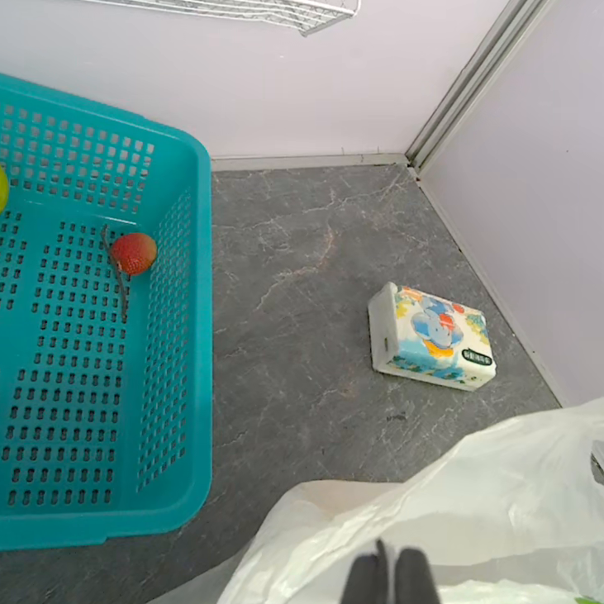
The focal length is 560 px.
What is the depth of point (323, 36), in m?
0.67
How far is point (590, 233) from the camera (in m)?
0.78
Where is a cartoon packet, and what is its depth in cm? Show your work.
Pixel: (432, 340)
Endpoints: (369, 324), (492, 352)
Size in the image = sqrt((492 - 369)^2 + (352 - 324)^2) = 126 px
True size ≈ 14.9 cm
Depth = focal length * true size / size in the image = 560 * 14.9 / 126 = 66.2 cm
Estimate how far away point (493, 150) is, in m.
0.87
